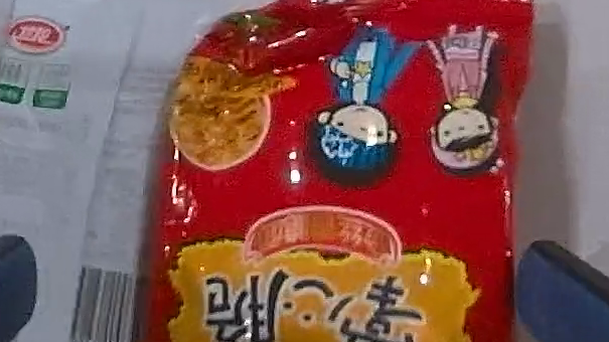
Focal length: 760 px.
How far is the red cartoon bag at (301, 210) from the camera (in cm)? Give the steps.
True size ≈ 7.7 cm
Opposite edges: (151, 205), (514, 219)
Size in pixels = √((514 - 151)² + (219 - 205)²) = 363 px
Distance from the camera = focal length · true size / size in pixels = 760 · 7.7 / 363 = 16.1 cm
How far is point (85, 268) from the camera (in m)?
0.18
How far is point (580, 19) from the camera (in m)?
0.18
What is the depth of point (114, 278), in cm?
18.0
